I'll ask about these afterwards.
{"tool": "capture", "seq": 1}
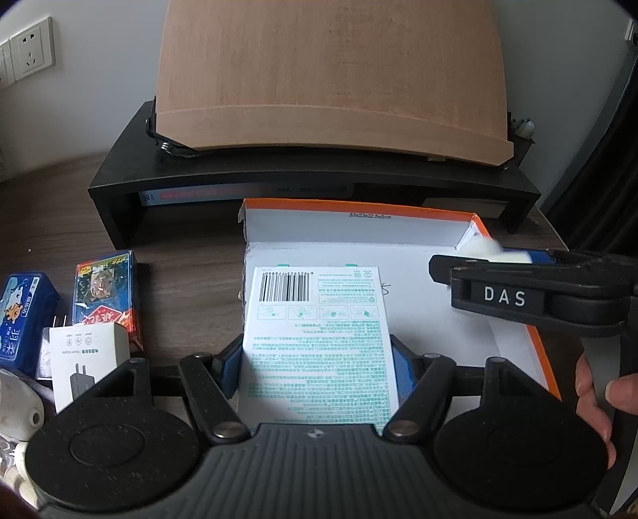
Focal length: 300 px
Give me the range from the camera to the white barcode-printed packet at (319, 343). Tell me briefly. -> Depth: 12.8 cm.
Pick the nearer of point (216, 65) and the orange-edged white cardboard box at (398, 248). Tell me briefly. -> Point (216, 65) is nearer the lens.
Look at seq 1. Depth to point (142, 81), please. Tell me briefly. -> Roughly 28.5 cm.
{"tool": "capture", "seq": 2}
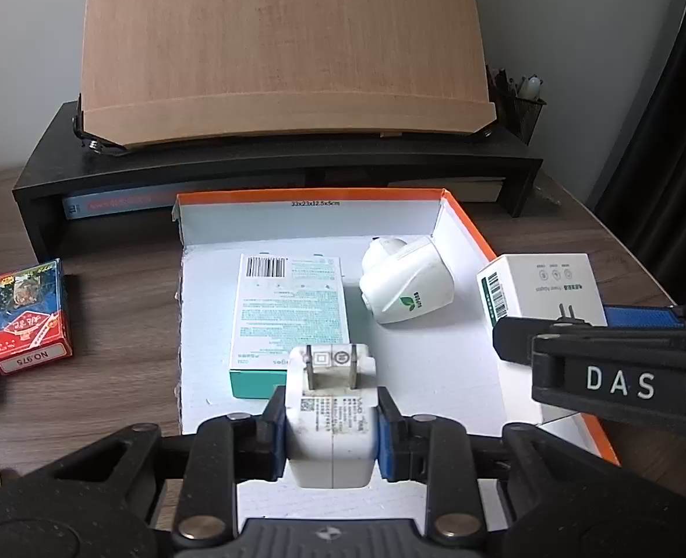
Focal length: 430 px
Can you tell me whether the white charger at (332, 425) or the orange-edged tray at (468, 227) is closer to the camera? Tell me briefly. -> The white charger is the nearer one.
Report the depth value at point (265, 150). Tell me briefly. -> Depth: 32.2 cm.
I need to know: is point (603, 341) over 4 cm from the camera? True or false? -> true
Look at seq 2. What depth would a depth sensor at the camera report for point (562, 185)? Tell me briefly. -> About 77.4 cm from the camera.
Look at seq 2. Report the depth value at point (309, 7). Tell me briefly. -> Point (309, 7) sits about 33.5 cm away.
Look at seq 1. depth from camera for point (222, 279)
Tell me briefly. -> 23.9 cm.
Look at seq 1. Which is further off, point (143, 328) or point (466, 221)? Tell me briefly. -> Looks like point (466, 221).
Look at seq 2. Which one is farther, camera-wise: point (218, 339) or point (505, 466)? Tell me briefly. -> Point (218, 339) is more distant.
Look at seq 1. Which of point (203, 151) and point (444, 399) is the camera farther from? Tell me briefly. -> That would be point (203, 151).
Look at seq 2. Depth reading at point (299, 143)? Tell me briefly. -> Estimated at 33.8 cm.
